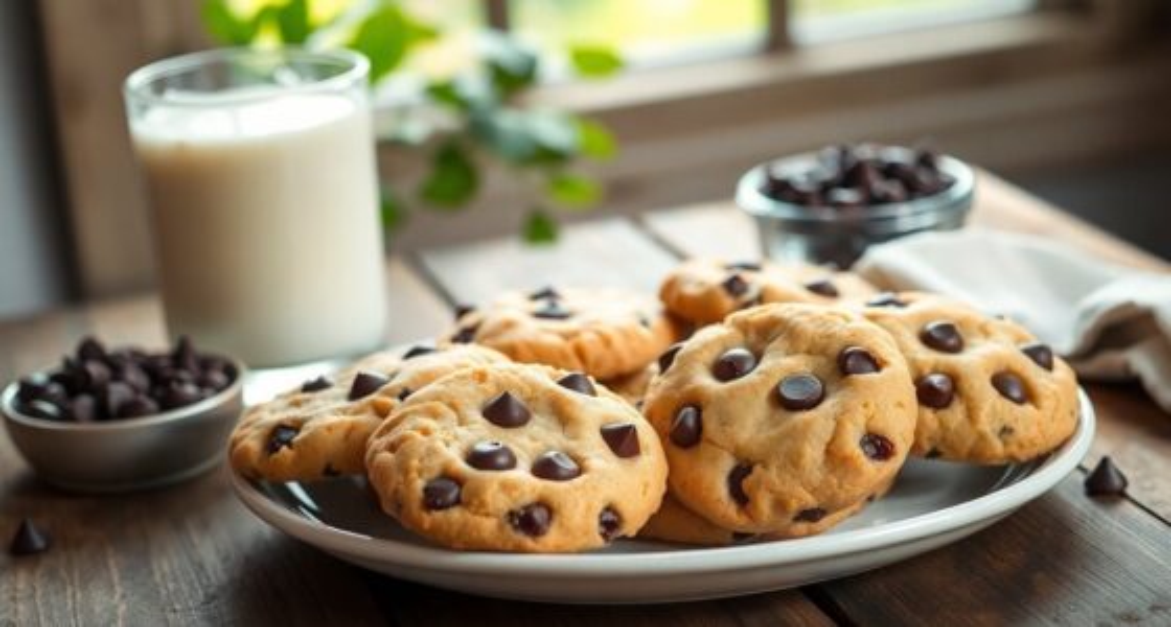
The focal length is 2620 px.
Planning a pinch grasp: is the glass of milk narrower than the 20 centimeters finger gap? Return JSON.
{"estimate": true}
Okay, the white ceramic plate versus the clear glass bowl at x=847, y=222: which one's closer to the camera? Return JSON.
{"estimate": "white ceramic plate"}
Please tell me the depth of the bowl of chocolate chip at x=854, y=199 as seen from the camera. (in centimetres) Roughly is fine. Return JSON.
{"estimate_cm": 106}
How far does the camera sit from the glass of milk in centimetres? Roughly is fine. Return JSON.
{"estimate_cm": 96}
The clear glass bowl at x=847, y=222 or the white ceramic plate: which one's larger? Return JSON.
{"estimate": "white ceramic plate"}
Determine the length of the bowl of chocolate chip at x=854, y=199. (in centimetres) Roughly is fine. Return JSON.
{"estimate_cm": 10}
Length of the glass of milk (longest side) in centimetres? Roughly is fine. Return JSON.
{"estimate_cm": 12}
